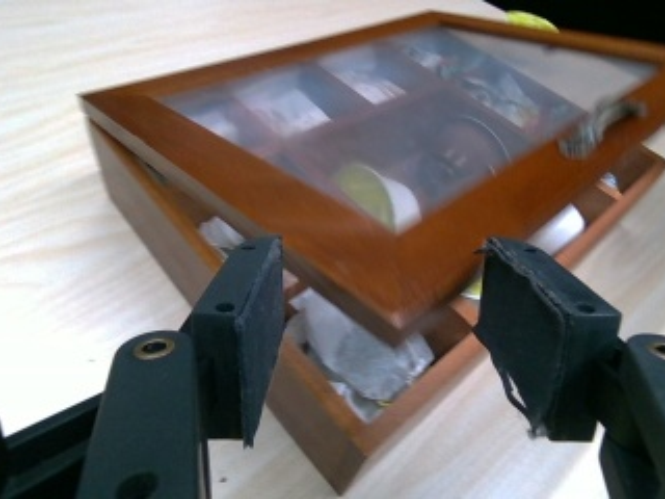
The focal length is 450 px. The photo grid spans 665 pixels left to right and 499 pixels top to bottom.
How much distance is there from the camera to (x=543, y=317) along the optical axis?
77 millimetres

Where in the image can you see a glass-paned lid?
(343,235)

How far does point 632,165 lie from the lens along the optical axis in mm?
266

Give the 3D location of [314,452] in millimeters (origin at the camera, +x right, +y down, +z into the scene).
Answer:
(-6, 73, 163)

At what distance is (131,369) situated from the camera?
64 mm

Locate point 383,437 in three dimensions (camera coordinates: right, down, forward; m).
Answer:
(0.015, 0.055, 0.132)

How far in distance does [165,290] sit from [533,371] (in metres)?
0.177

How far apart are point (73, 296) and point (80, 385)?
0.045 meters

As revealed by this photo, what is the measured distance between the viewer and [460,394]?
19.8 centimetres

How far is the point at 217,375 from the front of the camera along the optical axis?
0.074 meters

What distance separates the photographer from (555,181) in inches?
5.80

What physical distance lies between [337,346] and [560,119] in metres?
0.148

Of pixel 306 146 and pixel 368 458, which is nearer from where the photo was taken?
pixel 368 458

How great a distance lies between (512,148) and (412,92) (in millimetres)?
73

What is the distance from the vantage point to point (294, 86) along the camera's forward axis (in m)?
0.242

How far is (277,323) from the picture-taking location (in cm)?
9.7

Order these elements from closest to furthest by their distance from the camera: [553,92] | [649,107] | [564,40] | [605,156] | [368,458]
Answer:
[368,458] → [605,156] → [649,107] → [553,92] → [564,40]
